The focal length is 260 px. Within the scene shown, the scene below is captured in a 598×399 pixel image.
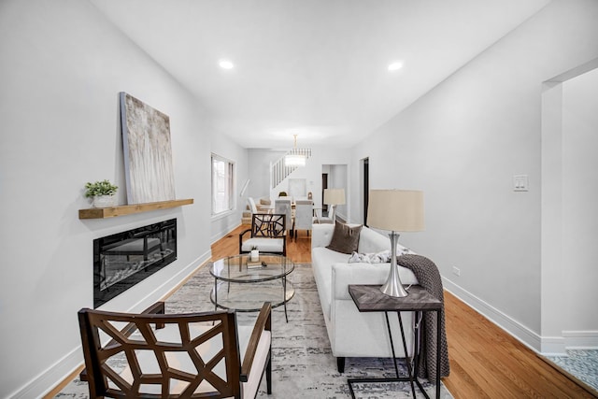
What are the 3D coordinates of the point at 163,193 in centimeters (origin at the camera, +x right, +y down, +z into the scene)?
(-151, -6, 289)

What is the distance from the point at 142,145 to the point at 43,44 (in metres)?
1.02

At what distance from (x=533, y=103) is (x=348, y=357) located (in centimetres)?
247

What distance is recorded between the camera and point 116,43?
2.26 m

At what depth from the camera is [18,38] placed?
1.48 m

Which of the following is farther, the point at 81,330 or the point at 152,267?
the point at 152,267

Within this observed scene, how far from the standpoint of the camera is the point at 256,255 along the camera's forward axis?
9.74 feet

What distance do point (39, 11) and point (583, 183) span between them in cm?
395

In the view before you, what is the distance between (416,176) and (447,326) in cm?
234

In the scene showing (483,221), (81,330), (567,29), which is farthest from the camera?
(483,221)

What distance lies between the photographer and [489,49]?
2.52 metres

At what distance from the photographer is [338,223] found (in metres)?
3.49

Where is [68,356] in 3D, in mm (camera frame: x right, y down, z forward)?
(-1588, 1082, 1792)

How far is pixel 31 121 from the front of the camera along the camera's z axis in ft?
5.06

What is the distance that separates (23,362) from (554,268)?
3.63 meters

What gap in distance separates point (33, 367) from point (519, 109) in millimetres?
3949

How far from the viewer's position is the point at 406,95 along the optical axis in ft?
12.8

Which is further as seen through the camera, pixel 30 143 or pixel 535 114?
pixel 535 114

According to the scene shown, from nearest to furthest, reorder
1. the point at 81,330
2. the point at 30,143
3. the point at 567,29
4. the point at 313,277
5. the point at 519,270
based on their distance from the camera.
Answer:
the point at 81,330, the point at 30,143, the point at 567,29, the point at 519,270, the point at 313,277

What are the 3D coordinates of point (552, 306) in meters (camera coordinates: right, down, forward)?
(1.97, 0.83, 2.02)

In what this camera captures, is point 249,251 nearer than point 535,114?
No

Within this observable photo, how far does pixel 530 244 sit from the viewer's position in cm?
214

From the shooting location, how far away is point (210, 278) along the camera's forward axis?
11.6 ft
